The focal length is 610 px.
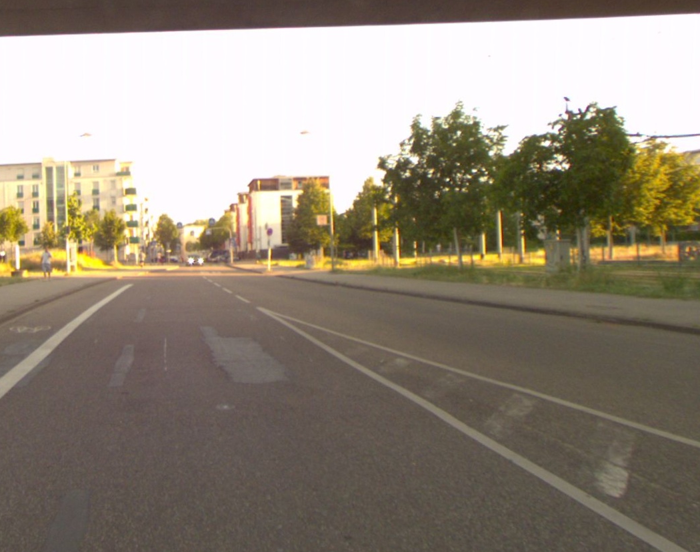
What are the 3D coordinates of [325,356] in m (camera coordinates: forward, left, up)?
(9.46, 0.46, -1.21)

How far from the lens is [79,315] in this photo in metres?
14.0

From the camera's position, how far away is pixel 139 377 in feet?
24.6

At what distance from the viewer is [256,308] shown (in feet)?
53.6

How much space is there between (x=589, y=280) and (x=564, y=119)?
5.37m

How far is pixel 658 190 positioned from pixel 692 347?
43.8 meters

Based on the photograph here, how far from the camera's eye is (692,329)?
1310cm

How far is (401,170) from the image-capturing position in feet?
98.0

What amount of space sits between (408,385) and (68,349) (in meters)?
5.36

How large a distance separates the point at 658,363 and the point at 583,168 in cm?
1359

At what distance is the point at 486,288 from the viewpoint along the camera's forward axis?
881 inches

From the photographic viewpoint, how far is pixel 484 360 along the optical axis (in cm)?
975

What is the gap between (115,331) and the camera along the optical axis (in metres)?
11.2

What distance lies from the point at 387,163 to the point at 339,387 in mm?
23009

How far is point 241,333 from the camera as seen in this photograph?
37.8ft

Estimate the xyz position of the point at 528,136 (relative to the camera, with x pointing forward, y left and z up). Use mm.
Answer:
(23327, -5636, 4799)

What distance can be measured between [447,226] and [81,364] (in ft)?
74.5

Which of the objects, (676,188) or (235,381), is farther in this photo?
(676,188)

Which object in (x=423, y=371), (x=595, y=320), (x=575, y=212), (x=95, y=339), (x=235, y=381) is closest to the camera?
(x=235, y=381)

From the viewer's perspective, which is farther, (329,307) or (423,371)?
(329,307)

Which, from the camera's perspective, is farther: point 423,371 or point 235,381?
point 423,371

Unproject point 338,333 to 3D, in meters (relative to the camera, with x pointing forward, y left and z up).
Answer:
(11.92, 0.34, -1.09)

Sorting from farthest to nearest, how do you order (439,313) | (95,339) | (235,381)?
1. (439,313)
2. (95,339)
3. (235,381)
